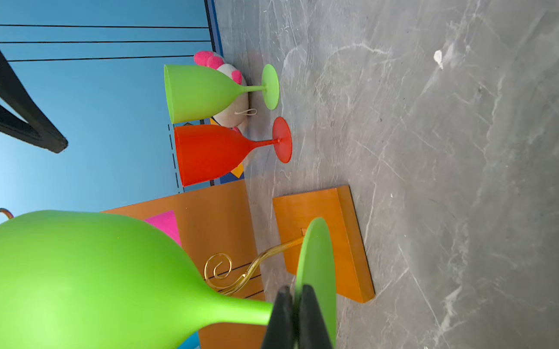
In camera coordinates, pixel [219, 215] has a depth of 76.6 centimeters.
The photo places pixel [178, 209] at a depth of 73.0 centimeters.
Measured point to point, pixel [144, 121] and pixel [219, 215] are 28.0 centimeters apart.
From the look of it, pixel [537, 200] is 17.2 centimeters from the camera.
The Euclidean distance from pixel [537, 200] to pixel [137, 191] measures 71.5 centimeters.
The 3D distance between pixel [213, 228] and pixel [407, 243] comes to 56.2 centimeters.
